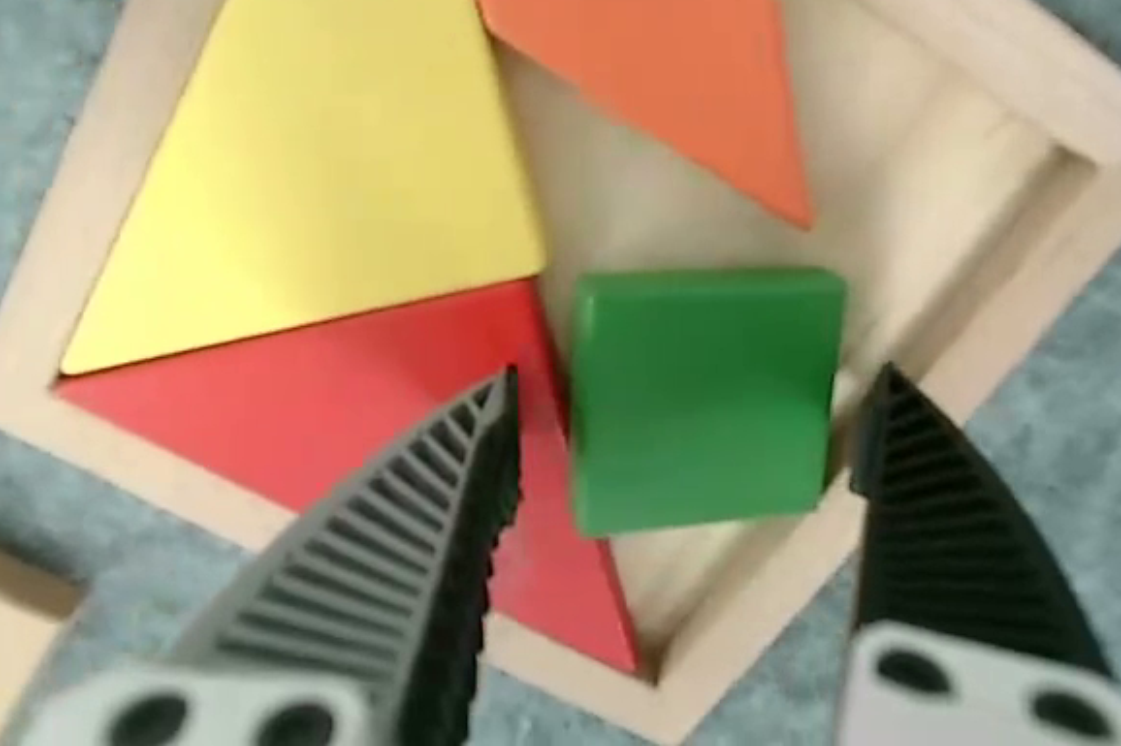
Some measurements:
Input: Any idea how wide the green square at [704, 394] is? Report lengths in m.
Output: 0.036 metres
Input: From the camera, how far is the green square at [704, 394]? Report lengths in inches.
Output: 4.7 inches
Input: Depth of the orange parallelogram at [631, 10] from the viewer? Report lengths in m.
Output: 0.104 metres
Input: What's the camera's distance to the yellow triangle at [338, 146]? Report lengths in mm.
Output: 110 millimetres
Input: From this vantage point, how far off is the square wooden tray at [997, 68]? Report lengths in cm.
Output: 10.8 centimetres
